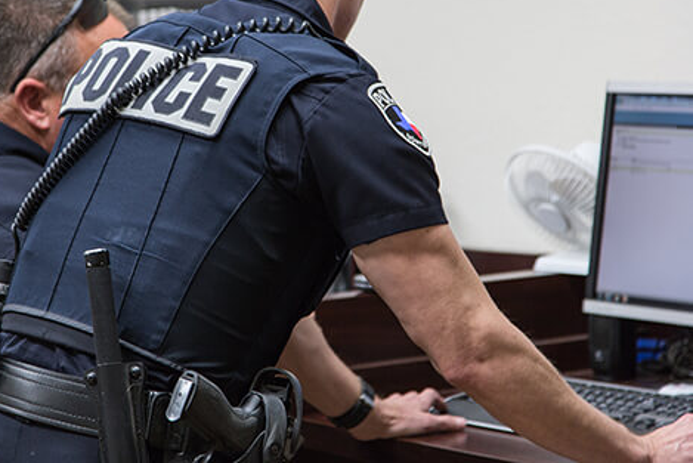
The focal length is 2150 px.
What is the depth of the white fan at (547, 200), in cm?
341.8
